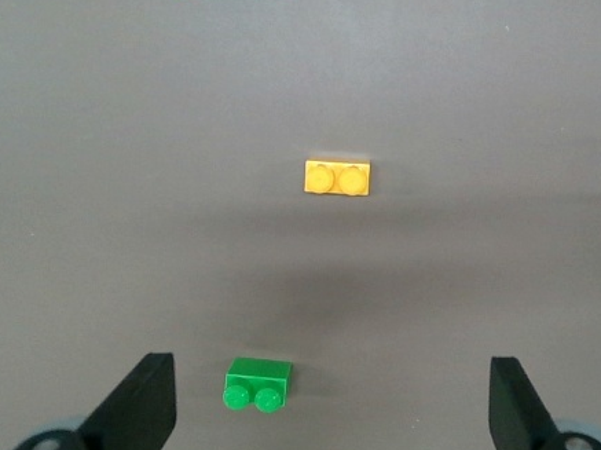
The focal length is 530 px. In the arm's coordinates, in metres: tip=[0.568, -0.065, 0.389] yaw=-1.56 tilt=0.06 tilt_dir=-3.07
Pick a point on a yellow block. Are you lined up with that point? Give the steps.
Yellow block: at (339, 178)
Spot straight below the gripper: (357, 174)
Error right in the image ≈ -0.018 m
Error up in the image ≈ -0.004 m
Image right, in the arm's axes = (cos(yaw), sin(yaw)) = (cos(-1.56), sin(-1.56)) = (0.011, -1.000)
Image up, in the arm's axes = (-sin(yaw), cos(yaw)) = (1.000, 0.011)
Move = error right × image right + error up × image up = -0.018 × (0.011, -1.000) + (-0.004) × (1.000, 0.011) = (-0.004, 0.018) m
Goal = tip + move = (0.568, -0.065) + (-0.004, 0.018) = (0.564, -0.047) m
Distance to move = √((-0.004)² + 0.018²) = 0.018 m
Lined up (within 0.02 m)? 0.018 < 0.02, so yes
